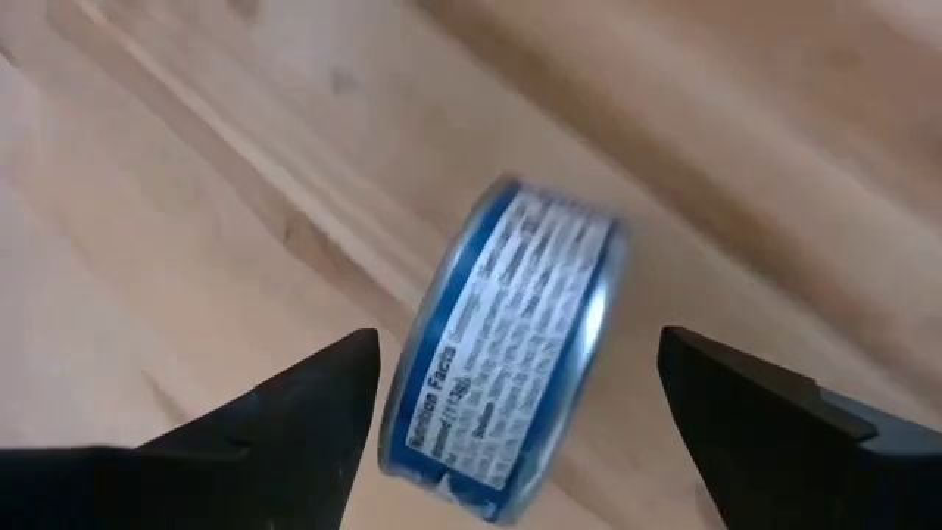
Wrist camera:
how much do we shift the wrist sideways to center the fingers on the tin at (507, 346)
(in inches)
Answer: 0.2 in to the left
